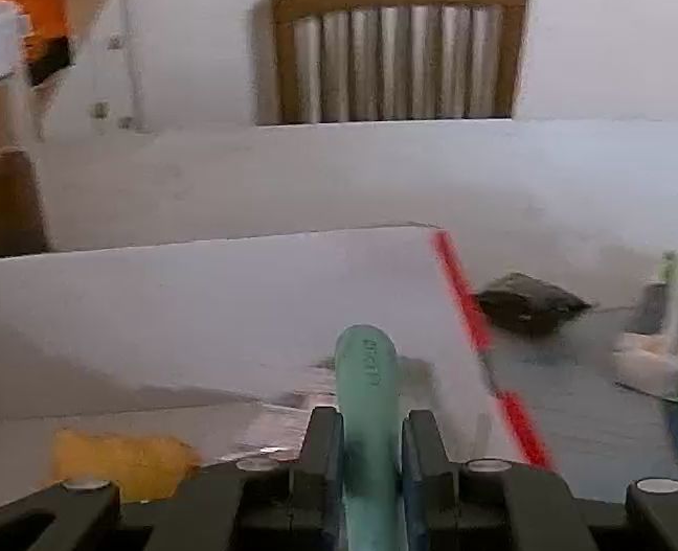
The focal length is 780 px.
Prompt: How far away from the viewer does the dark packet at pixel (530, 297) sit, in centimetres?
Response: Depth: 48.0 centimetres.

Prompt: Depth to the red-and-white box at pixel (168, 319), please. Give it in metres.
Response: Roughly 0.409 metres from the viewpoint.

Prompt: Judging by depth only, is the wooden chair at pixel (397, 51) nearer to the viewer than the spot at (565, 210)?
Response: No

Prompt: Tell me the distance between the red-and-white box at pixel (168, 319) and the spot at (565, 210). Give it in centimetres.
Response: I get 36.1 centimetres.

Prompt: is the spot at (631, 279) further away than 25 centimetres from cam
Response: Yes

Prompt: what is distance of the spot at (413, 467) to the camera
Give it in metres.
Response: The spot at (413, 467) sits about 0.112 metres away.

